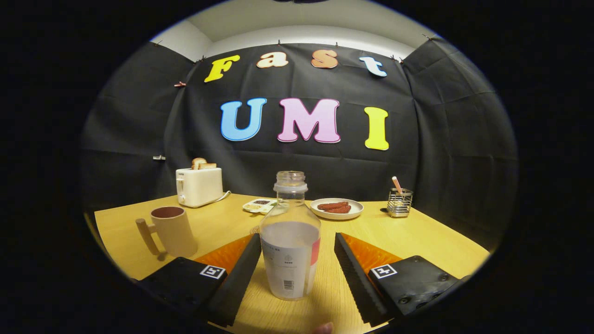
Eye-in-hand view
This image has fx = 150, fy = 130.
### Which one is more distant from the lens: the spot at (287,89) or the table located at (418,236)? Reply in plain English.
It would be the spot at (287,89).

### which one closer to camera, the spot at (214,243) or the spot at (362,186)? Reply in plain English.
Going with the spot at (214,243).

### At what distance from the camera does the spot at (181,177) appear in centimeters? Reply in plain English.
46.0 centimetres from the camera.

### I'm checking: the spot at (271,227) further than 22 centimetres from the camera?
No

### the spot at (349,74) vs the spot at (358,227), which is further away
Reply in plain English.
I think the spot at (349,74).

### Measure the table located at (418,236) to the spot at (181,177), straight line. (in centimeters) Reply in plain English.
My estimate is 82.4 centimetres.

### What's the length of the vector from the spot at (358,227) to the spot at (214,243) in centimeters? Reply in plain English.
37.9 centimetres

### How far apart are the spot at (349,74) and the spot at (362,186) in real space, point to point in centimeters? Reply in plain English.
About 82.6 centimetres.

